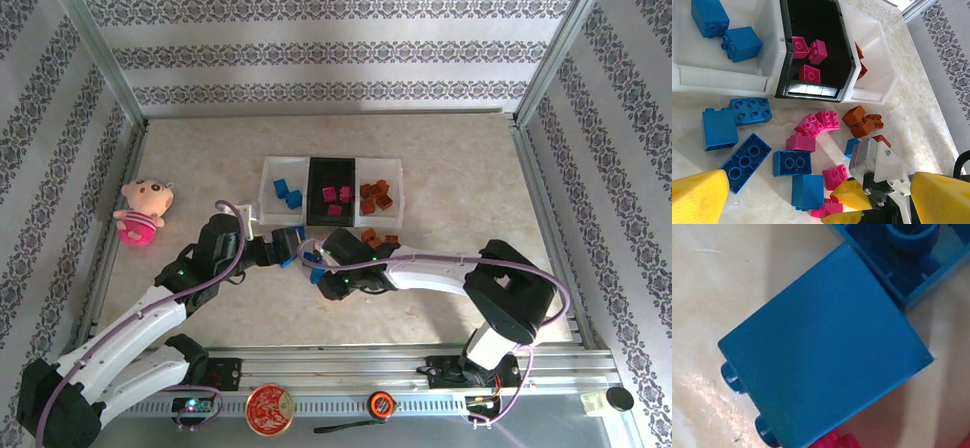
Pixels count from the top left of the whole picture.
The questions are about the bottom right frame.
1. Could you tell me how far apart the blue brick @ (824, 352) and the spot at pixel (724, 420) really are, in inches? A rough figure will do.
Measured in 3D, the distance from the blue brick @ (824, 352) to the spot at pixel (724, 420) is 2 in.
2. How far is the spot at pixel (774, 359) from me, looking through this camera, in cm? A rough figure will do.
From where the picture was taken, the spot at pixel (774, 359) is about 8 cm away.
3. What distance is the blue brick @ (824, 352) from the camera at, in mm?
The z-distance from the camera to the blue brick @ (824, 352) is 81 mm.
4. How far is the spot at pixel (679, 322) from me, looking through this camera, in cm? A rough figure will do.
The camera sees the spot at pixel (679, 322) at a depth of 13 cm.
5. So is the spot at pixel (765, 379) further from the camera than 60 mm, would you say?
Yep.
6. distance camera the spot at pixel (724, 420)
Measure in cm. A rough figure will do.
The estimated depth of the spot at pixel (724, 420) from the camera is 12 cm.
